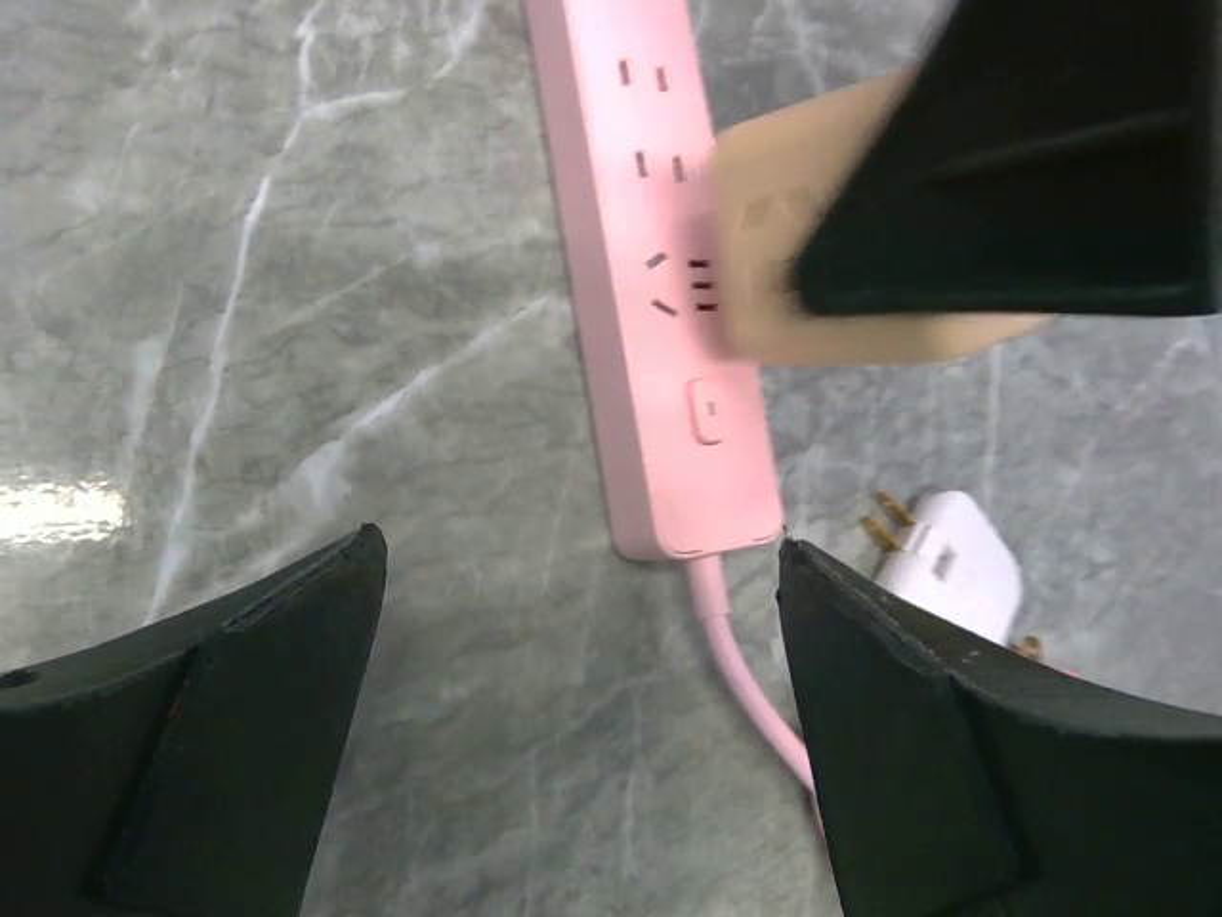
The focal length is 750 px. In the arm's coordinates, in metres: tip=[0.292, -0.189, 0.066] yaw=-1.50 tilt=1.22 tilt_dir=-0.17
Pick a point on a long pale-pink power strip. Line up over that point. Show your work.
Long pale-pink power strip: at (680, 419)
Where the gripper would land: (476, 575)
Gap right in the picture ~ 0.043 m
Gap up in the picture ~ 0.042 m
Picture right, in the arm's axes = (cos(yaw), sin(yaw)) = (cos(-1.50), sin(-1.50)) = (0.071, -0.997)
Picture up, in the arm's axes = (-sin(yaw), cos(yaw)) = (0.997, 0.071)
Move = gap right * picture right + gap up * picture up = 0.043 * (0.071, -0.997) + 0.042 * (0.997, 0.071) = (0.045, -0.040) m
Goal = tip + move = (0.292, -0.189) + (0.045, -0.040) = (0.337, -0.229) m
Length of the move = sqrt(0.045**2 + (-0.040)**2) = 0.060 m
Lined up before moving (within 0.02 m)? 0.060 >= 0.02, so no
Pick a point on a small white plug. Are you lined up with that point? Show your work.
Small white plug: at (948, 562)
Where the gripper would land: (476, 575)
Gap right in the picture ~ 0.173 m
Gap up in the picture ~ 0.016 m
Picture right, in the arm's axes = (cos(yaw), sin(yaw)) = (cos(-1.50), sin(-1.50)) = (0.071, -0.997)
Picture up, in the arm's axes = (-sin(yaw), cos(yaw)) = (0.997, 0.071)
Move = gap right * picture right + gap up * picture up = 0.173 * (0.071, -0.997) + 0.016 * (0.997, 0.071) = (0.028, -0.171) m
Goal = tip + move = (0.292, -0.189) + (0.028, -0.171) = (0.320, -0.360) m
Length of the move = sqrt(0.028**2 + (-0.171)**2) = 0.173 m
Lined up (within 0.02 m)? 0.173 >= 0.02, so no
